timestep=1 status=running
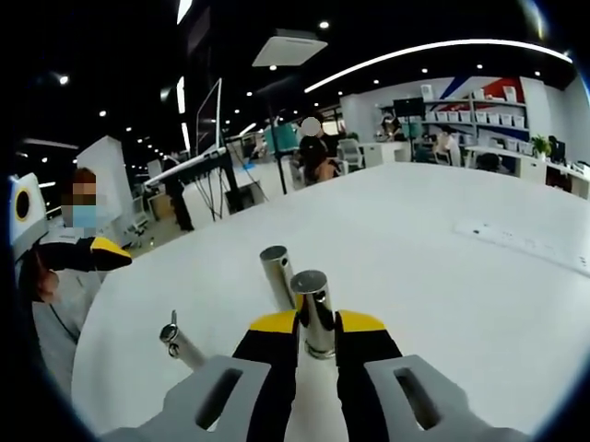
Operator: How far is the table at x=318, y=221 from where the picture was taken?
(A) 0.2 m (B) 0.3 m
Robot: B
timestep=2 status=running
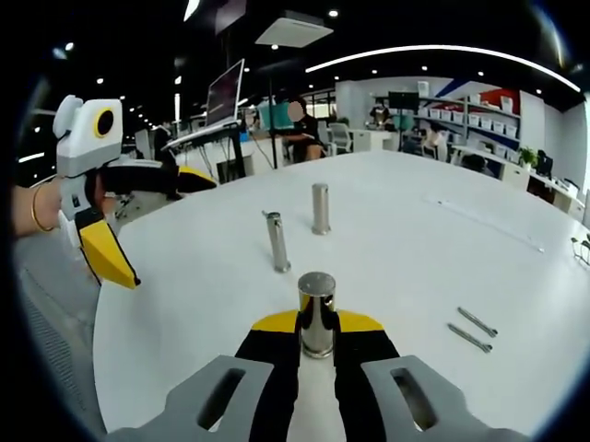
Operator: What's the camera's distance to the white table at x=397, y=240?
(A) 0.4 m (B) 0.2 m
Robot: B
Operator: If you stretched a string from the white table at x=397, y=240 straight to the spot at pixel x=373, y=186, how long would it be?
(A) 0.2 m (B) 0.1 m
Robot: A
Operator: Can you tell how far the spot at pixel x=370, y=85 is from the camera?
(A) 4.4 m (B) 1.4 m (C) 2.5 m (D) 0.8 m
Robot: A
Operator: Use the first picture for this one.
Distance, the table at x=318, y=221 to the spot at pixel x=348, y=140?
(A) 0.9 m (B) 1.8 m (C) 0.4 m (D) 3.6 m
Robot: D
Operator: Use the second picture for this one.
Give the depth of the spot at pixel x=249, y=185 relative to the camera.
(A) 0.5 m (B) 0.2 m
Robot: A
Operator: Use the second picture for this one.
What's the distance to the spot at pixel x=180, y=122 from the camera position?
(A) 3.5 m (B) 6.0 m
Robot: A
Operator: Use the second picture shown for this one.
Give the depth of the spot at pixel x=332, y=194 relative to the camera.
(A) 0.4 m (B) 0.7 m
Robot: A
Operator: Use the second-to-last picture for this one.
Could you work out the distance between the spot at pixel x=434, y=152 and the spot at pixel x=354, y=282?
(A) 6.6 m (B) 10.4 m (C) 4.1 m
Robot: C
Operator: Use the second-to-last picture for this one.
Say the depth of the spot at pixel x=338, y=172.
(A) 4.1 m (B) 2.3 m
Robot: B
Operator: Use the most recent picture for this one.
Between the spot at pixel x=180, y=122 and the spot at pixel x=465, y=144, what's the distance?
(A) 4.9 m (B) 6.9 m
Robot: B
